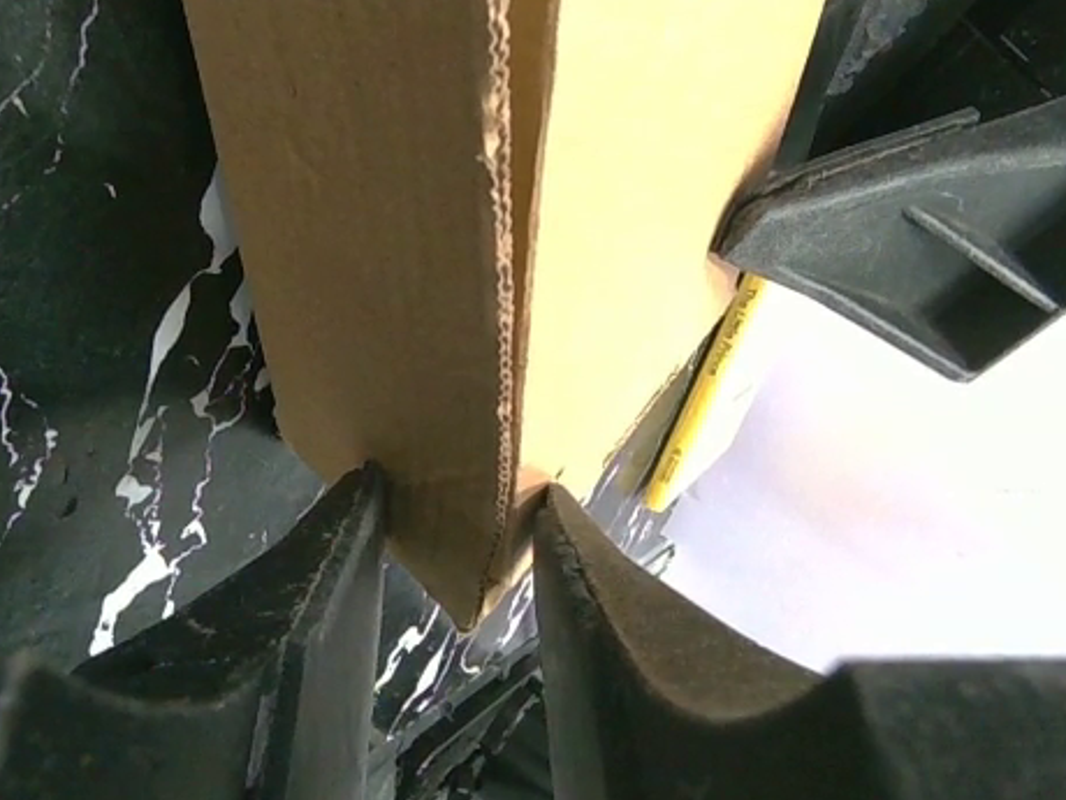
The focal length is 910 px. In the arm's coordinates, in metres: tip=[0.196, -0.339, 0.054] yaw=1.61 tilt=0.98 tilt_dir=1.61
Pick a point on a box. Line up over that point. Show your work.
Box: at (501, 52)
Where the gripper would land: (279, 397)
Error right in the picture ~ -0.004 m
Error up in the picture ~ 0.084 m
Picture right, in the arm's axes = (cos(yaw), sin(yaw)) = (cos(1.61), sin(1.61)) = (-0.039, 0.999)
Picture up, in the arm's axes = (-sin(yaw), cos(yaw)) = (-0.999, -0.039)
Move = error right * picture right + error up * picture up = -0.004 * (-0.039, 0.999) + 0.084 * (-0.999, -0.039) = (-0.084, -0.007) m
Goal = tip + move = (0.196, -0.339) + (-0.084, -0.007) = (0.112, -0.346) m
Length of the move = sqrt((-0.084)**2 + (-0.007)**2) = 0.084 m
Lined up to begin with (within 0.02 m)? 0.084 >= 0.02, so no
